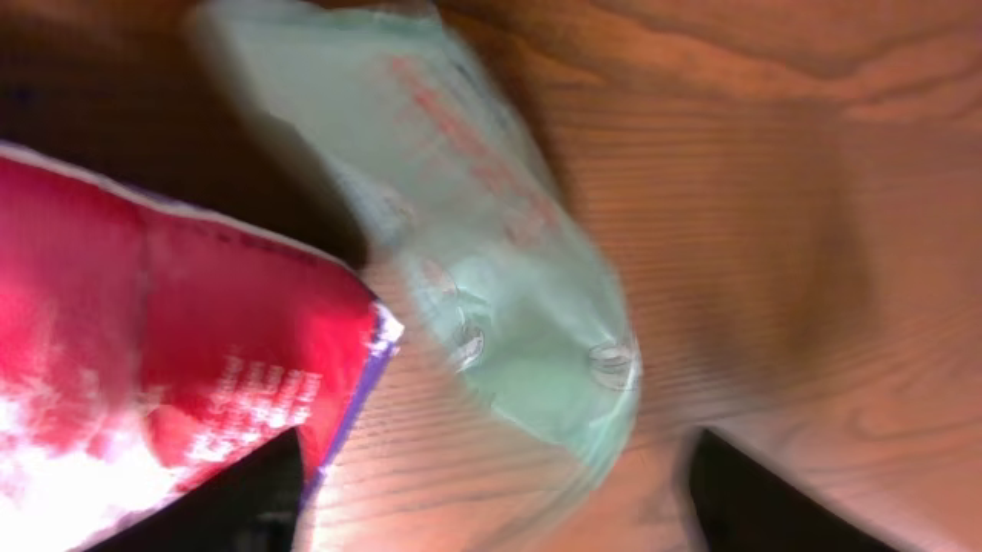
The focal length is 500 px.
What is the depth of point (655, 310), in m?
0.224
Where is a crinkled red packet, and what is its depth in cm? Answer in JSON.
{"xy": [200, 338], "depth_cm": 9.6}
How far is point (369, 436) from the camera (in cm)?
18.4
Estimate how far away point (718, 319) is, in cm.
24.5
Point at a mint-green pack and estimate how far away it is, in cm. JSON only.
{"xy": [362, 75], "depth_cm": 14.3}
